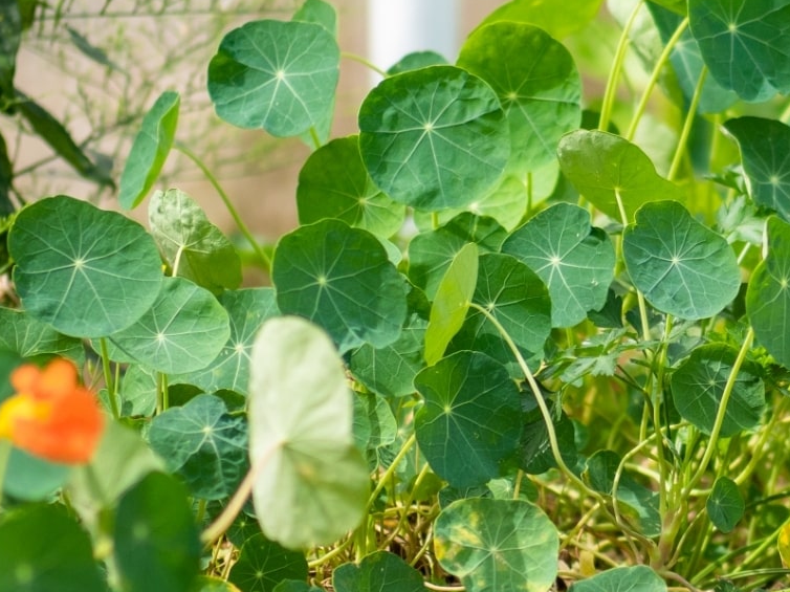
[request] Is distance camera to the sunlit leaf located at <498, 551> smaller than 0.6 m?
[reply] No
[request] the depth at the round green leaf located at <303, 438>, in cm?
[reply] 131.6 cm
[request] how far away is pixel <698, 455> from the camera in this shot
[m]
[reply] 1.605 m
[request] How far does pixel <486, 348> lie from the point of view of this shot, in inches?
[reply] 60.6 in
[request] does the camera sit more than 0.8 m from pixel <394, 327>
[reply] Yes
